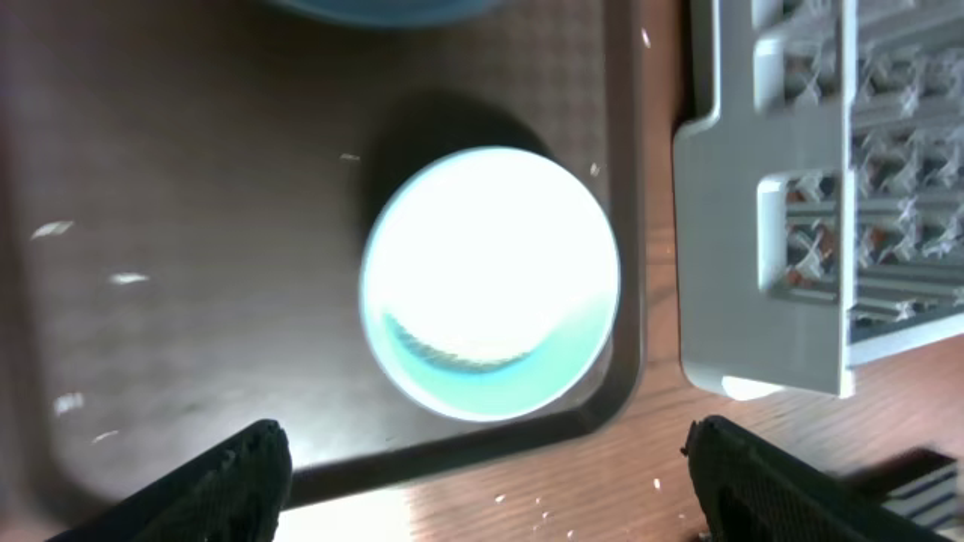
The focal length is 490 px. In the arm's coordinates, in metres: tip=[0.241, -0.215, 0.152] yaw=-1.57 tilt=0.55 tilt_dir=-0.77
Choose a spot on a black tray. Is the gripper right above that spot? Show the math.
Black tray: pixel (202, 113)
Spot straight below the gripper: (356, 319)
Error right in the image ≈ -0.064 m
Error up in the image ≈ 0.092 m
Image right, in the arm's axes = (cos(yaw), sin(yaw)) = (cos(-1.57), sin(-1.57)) = (0.001, -1.000)
Image up, in the arm's axes = (-sin(yaw), cos(yaw)) = (1.000, 0.001)
Move = error right · image right + error up · image up = -0.064 · (0.001, -1.000) + 0.092 · (1.000, 0.001) = (0.092, 0.064) m
Goal = tip + move = (0.241, -0.215) + (0.092, 0.064) = (0.333, -0.151) m
Distance to move = √(0.092² + 0.064²) = 0.112 m
Lined up (within 0.02 m)? 0.112 ≥ 0.02, so no
